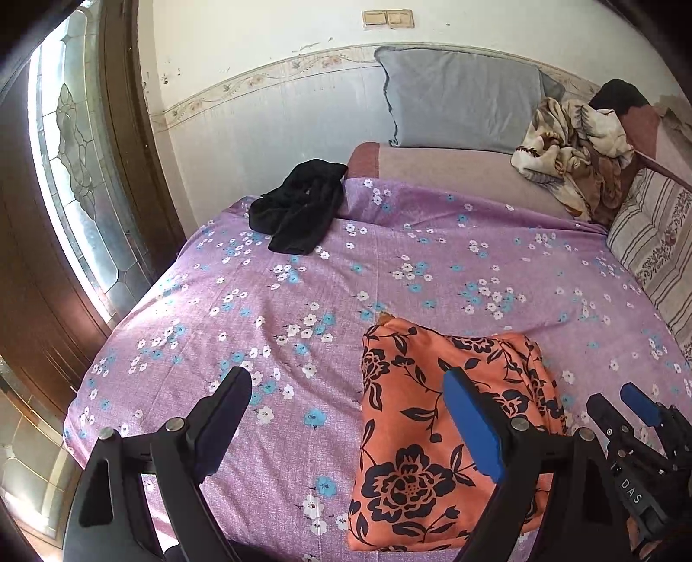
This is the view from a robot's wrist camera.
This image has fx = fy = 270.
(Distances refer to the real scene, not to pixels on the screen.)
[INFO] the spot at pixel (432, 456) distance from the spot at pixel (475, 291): 13.2 in
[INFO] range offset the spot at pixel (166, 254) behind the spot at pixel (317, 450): 28.7 in
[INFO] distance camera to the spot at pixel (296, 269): 22.3 in
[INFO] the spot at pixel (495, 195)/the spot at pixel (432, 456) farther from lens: the spot at pixel (495, 195)
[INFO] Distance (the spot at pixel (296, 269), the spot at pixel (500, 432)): 21.0 in
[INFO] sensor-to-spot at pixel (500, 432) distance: 2.5 in
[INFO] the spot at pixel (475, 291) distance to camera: 17.7 in
